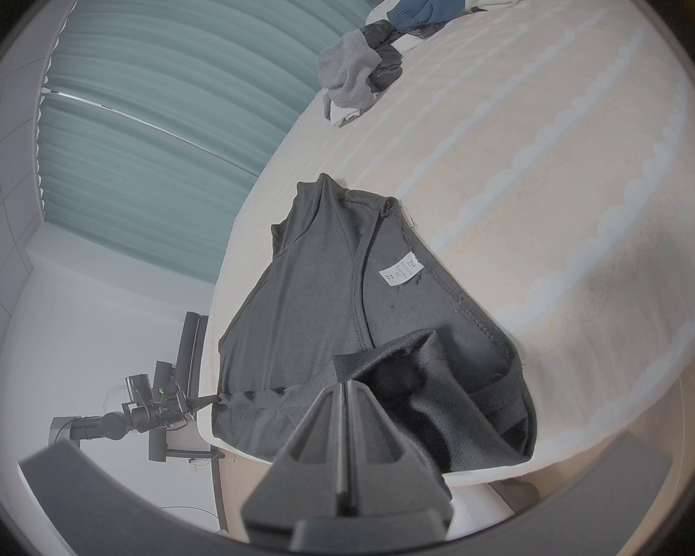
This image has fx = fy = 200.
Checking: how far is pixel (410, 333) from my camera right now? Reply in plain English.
Pixel (410, 333) lies at roughly 11.8 centimetres from the camera.
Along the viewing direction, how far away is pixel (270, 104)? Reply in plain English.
Along the camera's viewing axis, pixel (270, 104) is 112.1 centimetres out.
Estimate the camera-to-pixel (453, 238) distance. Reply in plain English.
Pixel (453, 238) is at a depth of 13.7 centimetres.
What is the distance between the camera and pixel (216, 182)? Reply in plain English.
The camera is separated from pixel (216, 182) by 147.1 centimetres.
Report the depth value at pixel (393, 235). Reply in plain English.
From where the picture was taken, pixel (393, 235) is about 17.9 centimetres away.
